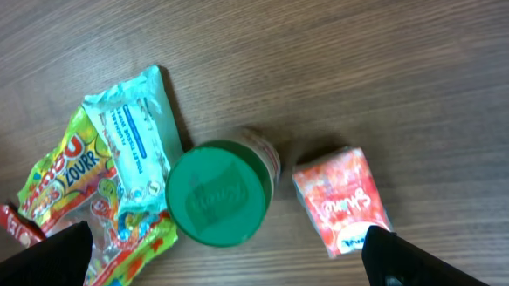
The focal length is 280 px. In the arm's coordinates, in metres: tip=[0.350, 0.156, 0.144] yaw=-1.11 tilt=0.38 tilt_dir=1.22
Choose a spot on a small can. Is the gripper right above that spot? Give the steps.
Small can: pixel (223, 179)
Going straight down, the gripper lands at: (263, 171)
Error right in the picture ≈ -0.023 m
Error up in the picture ≈ -0.004 m
Picture right, in the arm's axes = (cos(yaw), sin(yaw)) = (cos(-1.11), sin(-1.11)) = (0.445, -0.896)
Picture up, in the arm's axes = (-sin(yaw), cos(yaw)) = (0.896, 0.445)
Move = error right * picture right + error up * picture up = -0.023 * (0.445, -0.896) + (-0.004) * (0.896, 0.445) = (-0.014, 0.019) m
New position = tip + move = (0.350, 0.156) + (-0.014, 0.019) = (0.336, 0.175) m
Length of the move = sqrt((-0.014)^2 + 0.019^2) = 0.024 m
Lined up (within 0.02 m)? 0.024 >= 0.02, so no
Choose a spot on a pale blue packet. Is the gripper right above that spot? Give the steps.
Pale blue packet: pixel (127, 110)
Going straight down, the gripper lands at: (263, 171)
Error right in the picture ≈ -0.124 m
Error up in the picture ≈ 0.032 m
Picture right, in the arm's axes = (cos(yaw), sin(yaw)) = (cos(-1.11), sin(-1.11)) = (0.445, -0.896)
Picture up, in the arm's axes = (-sin(yaw), cos(yaw)) = (0.896, 0.445)
Move = error right * picture right + error up * picture up = -0.124 * (0.445, -0.896) + 0.032 * (0.896, 0.445) = (-0.027, 0.125) m
New position = tip + move = (0.350, 0.156) + (-0.027, 0.125) = (0.323, 0.281) m
Length of the move = sqrt((-0.027)^2 + 0.125^2) = 0.128 m
Lined up (within 0.02 m)? 0.128 >= 0.02, so no
